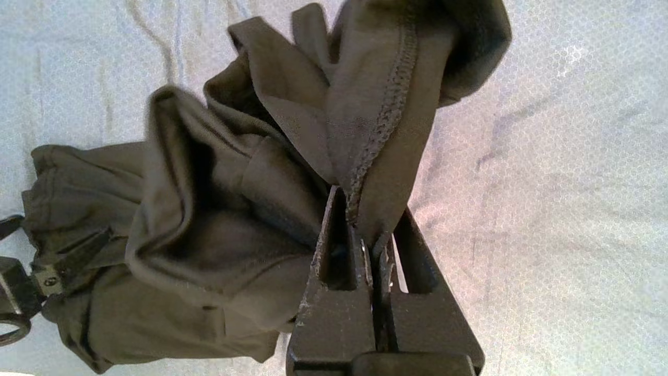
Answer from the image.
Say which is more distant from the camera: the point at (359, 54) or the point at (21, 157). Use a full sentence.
Measured from the camera, the farther of the point at (359, 54) and the point at (21, 157) is the point at (21, 157).
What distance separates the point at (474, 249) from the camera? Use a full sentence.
From the viewpoint of this photo, the point at (474, 249) is 36.1 centimeters away.
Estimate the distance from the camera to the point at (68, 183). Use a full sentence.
The point at (68, 183) appears at a camera distance of 34.5 centimeters.
